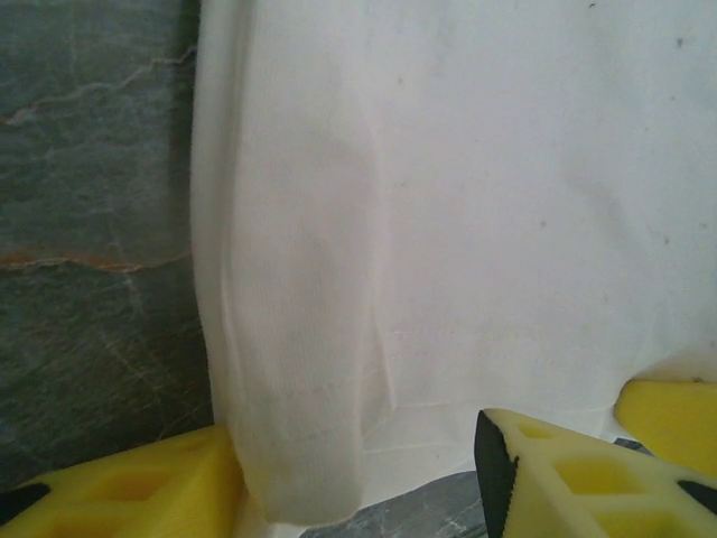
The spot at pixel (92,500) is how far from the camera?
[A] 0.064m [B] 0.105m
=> A
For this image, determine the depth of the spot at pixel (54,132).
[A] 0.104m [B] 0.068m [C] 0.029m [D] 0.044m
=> B
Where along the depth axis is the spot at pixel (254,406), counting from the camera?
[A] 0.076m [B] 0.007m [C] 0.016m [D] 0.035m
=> A
